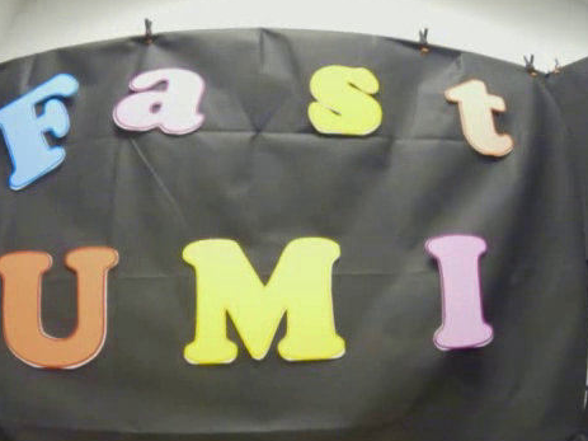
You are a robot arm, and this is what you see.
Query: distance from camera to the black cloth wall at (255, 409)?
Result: 787 millimeters
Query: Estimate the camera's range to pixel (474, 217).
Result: 1020 millimeters
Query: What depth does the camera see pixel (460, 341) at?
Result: 892 millimeters
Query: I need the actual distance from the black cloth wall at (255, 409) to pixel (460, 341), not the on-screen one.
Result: 522 millimeters
